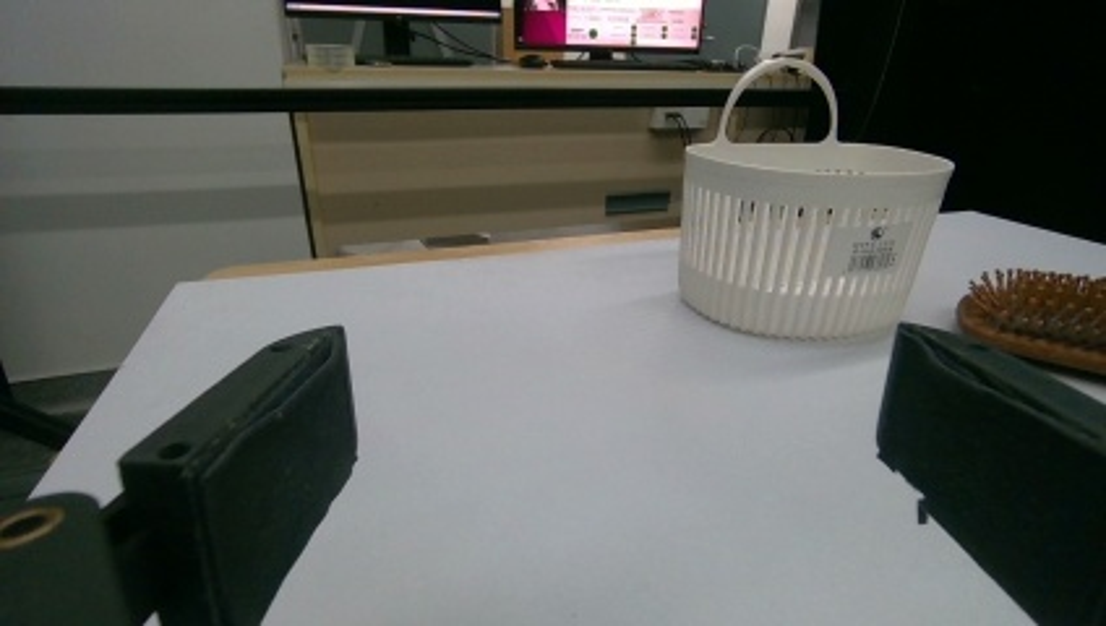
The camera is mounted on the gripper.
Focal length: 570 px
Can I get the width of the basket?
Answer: approximately 15.1 centimeters
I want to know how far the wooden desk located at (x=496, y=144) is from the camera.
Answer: approximately 147.6 centimeters
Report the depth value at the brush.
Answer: approximately 33.1 centimeters
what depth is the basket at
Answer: approximately 31.2 centimeters
